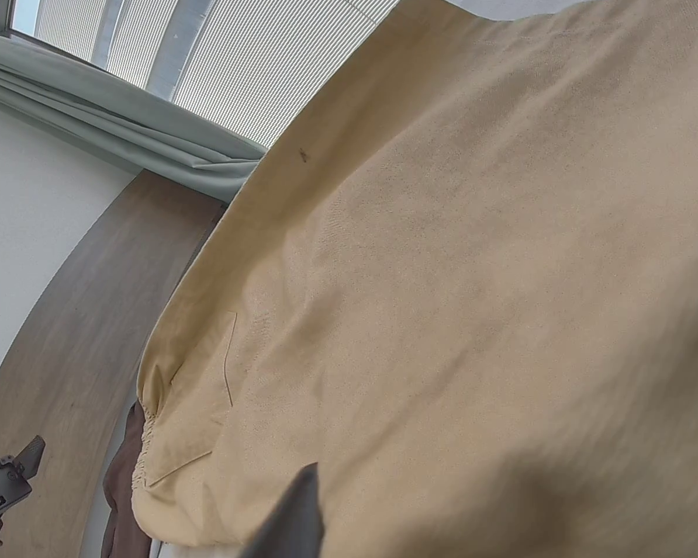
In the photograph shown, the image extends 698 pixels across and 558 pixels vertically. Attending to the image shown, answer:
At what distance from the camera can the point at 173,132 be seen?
1.001 meters

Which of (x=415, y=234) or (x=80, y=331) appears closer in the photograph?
(x=415, y=234)

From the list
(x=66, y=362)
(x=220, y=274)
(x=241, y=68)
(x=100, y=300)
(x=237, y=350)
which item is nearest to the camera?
(x=237, y=350)

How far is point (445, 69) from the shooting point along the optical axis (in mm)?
143

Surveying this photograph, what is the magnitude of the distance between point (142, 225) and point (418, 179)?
1218 millimetres

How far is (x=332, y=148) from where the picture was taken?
0.190 m

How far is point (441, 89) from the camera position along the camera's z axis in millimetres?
142

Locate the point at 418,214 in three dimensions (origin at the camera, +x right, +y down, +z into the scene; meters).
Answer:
(0.027, -0.025, 0.115)

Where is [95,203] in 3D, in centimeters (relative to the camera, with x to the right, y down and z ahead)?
(-98.4, -32.1, 95.3)

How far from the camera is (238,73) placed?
94.9 centimetres

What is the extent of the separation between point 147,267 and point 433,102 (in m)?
1.103

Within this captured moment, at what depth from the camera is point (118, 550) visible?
0.788ft

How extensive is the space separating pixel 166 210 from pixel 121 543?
115.4 centimetres

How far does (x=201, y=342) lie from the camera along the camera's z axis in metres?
0.254

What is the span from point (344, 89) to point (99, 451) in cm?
96.7

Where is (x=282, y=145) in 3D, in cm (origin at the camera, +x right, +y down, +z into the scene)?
(-4.5, -9.2, 19.7)

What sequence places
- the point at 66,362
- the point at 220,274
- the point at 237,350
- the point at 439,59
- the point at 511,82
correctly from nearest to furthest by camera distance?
the point at 511,82
the point at 439,59
the point at 237,350
the point at 220,274
the point at 66,362

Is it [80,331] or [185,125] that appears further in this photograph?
[185,125]

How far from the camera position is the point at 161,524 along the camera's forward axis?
0.164 m

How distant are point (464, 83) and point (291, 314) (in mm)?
143

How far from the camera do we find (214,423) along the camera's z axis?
0.168 meters

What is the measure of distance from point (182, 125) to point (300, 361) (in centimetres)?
123.2

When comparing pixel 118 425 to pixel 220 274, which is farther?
pixel 118 425
